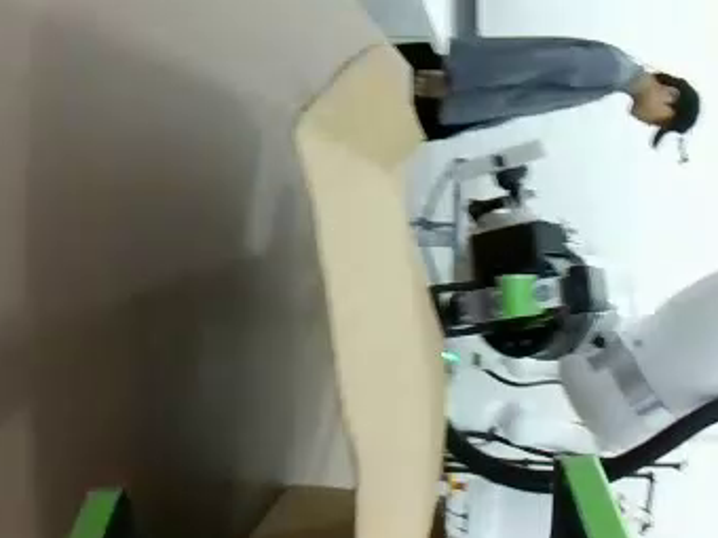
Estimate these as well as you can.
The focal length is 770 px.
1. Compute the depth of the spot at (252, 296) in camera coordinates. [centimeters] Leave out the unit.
33.9
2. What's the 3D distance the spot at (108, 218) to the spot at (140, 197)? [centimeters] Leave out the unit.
2.1
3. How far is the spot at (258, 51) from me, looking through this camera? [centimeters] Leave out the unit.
32.7
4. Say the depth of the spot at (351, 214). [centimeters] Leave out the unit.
19.1
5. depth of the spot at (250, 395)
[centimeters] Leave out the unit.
34.2
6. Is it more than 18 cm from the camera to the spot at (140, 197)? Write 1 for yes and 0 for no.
1
